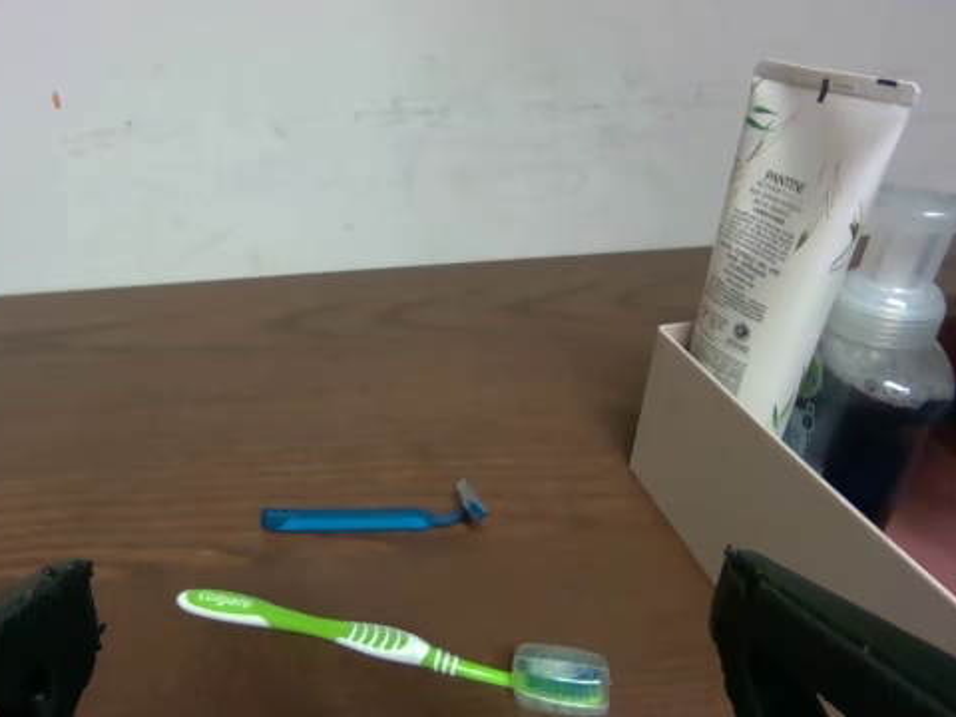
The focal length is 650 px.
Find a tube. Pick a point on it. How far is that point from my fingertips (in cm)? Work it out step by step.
Where the fingertips would meet: at (384, 589), depth ≈ 9.5 cm
Tube: at (827, 118), depth ≈ 23.5 cm
Ahead = object depth − fingertip depth = 23.5 − 9.5 = 14.0 cm
Right of the fingertips ≈ 16.2 cm
Down from the fingertips ≈ -12.3 cm
Straight-line distance = √(ahead² + right² + down²) = √(14.0² + 16.2² + (-12.3)²) = 24.7 cm
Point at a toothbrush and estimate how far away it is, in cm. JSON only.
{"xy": [556, 678], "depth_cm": 24.7}
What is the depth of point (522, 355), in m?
0.48
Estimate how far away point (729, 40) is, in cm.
54.0
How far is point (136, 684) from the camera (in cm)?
26.5
